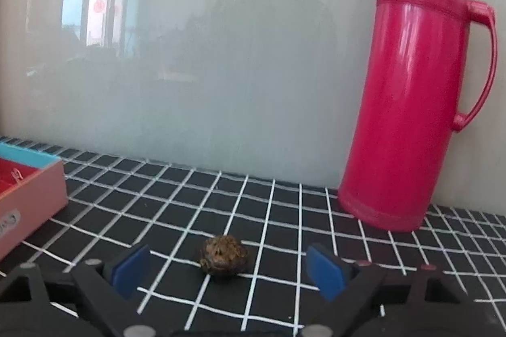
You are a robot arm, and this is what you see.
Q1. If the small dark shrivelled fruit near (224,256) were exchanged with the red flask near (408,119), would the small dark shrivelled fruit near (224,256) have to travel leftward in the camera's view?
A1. no

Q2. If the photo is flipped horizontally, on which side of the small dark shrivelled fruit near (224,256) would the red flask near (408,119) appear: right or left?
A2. left

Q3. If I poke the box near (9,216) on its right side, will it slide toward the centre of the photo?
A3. no

